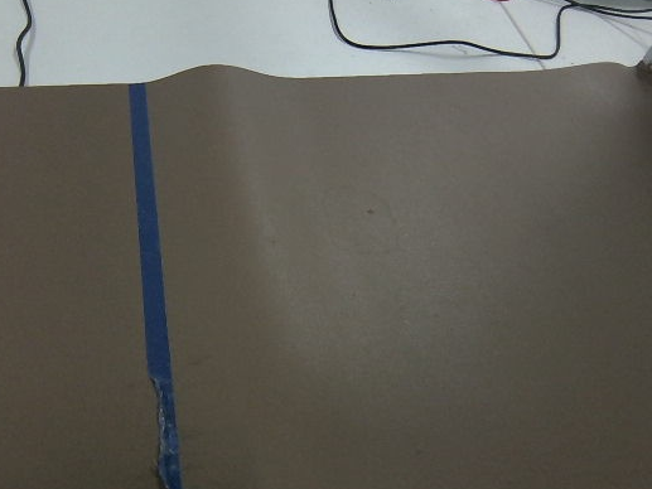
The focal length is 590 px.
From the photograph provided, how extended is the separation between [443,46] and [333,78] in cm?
27.8

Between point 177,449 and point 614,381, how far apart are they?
0.685 ft

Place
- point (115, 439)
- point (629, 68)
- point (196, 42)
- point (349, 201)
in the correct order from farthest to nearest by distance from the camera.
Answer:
point (196, 42) > point (629, 68) > point (349, 201) > point (115, 439)

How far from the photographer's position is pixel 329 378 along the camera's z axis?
26.5 cm

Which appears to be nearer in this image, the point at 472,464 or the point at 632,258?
the point at 472,464

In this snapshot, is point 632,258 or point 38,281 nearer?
point 38,281

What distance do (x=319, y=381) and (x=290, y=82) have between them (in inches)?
8.14

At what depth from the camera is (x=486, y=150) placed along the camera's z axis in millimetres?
374

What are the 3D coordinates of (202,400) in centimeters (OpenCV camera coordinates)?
(-5.4, 6.7, 25.0)

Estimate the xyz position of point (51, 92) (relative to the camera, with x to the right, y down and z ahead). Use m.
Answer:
(-0.163, -0.090, 0.347)

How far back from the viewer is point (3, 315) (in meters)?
0.259

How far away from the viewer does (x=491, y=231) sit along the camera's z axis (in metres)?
0.334

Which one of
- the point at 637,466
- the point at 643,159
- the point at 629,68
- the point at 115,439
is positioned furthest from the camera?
the point at 629,68

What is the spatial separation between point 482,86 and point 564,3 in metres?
0.391

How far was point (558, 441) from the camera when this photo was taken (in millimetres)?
263

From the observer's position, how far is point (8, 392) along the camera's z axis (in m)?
0.239

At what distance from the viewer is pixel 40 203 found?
29.9 cm

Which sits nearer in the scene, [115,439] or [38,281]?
[115,439]

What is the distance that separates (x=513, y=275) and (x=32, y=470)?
0.246m

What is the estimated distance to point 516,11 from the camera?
68.7cm

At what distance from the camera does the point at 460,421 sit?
26.2 centimetres

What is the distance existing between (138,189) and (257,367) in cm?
12.1

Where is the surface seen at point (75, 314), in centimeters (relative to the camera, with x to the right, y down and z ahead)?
(-11.5, 3.2, 26.5)
